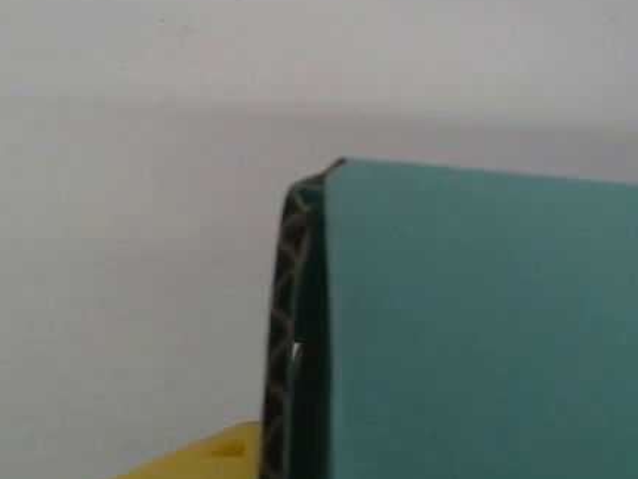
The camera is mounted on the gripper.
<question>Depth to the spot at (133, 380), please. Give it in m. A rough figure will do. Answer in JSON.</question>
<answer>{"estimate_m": 0.17}</answer>
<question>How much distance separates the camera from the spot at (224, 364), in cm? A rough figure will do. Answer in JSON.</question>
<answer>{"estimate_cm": 18}</answer>
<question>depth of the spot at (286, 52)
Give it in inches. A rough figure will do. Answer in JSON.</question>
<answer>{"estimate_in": 9}</answer>
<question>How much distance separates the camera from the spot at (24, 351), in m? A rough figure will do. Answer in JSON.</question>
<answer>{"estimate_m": 0.17}</answer>
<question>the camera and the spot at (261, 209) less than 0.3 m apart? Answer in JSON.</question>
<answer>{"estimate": true}</answer>
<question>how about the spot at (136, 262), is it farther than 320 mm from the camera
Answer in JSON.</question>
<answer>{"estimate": false}</answer>
